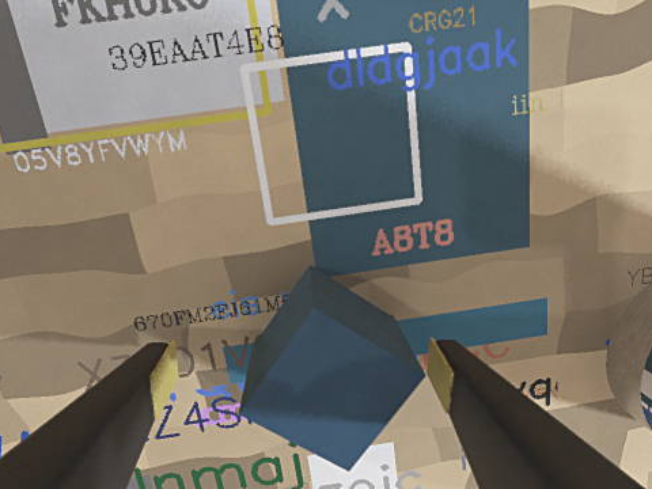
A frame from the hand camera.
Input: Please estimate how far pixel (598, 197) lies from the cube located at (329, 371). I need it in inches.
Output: Approximately 3.9 in.
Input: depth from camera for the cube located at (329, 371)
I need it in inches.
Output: Approximately 3.9 in.
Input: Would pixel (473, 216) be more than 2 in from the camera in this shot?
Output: Yes.
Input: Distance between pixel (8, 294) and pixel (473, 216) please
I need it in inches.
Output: Approximately 5.7 in.
